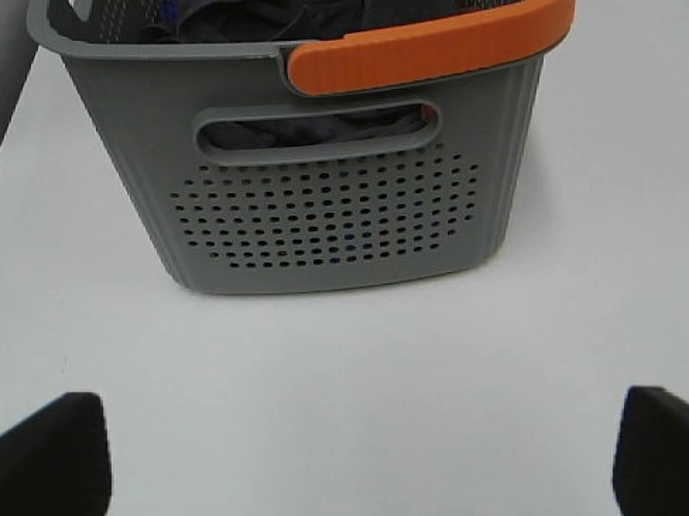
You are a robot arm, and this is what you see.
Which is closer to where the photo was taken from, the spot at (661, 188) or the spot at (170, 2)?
The spot at (661, 188) is closer to the camera.
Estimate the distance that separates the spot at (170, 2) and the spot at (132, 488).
It comes to 38.1 cm.
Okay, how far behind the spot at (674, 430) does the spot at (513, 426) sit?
Roughly 28.1 cm farther from the camera.
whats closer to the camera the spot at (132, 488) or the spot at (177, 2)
The closer one is the spot at (132, 488).
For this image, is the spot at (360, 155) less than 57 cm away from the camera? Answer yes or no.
Yes.
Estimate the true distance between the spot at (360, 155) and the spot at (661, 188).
roughly 25.8 cm
